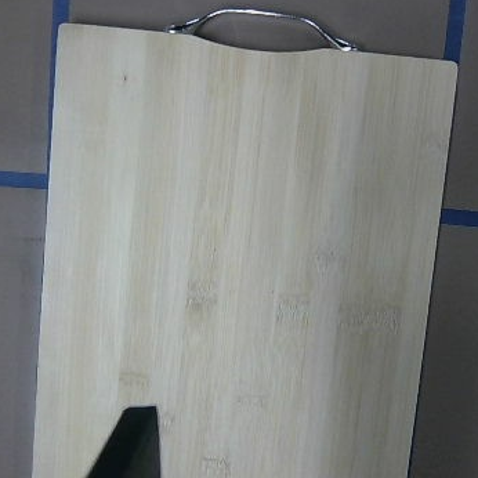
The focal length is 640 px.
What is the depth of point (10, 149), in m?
0.406
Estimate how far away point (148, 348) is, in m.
0.408
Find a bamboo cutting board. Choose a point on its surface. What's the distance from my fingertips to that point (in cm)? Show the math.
Where the fingertips would meet: pixel (349, 423), depth ~ 16.0 cm
Bamboo cutting board: pixel (245, 201), depth ~ 39.6 cm
Forward = object depth - fingertip depth = 39.6 - 16.0 = 23.6 cm
Right of the fingertips ~ -4.6 cm
Down from the fingertips ~ -5.3 cm
Total distance = sqrt(forward**2 + right**2 + down**2) = sqrt(23.6**2 + (-4.6)**2 + (-5.3)**2) = 24.6 cm
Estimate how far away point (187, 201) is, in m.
0.397
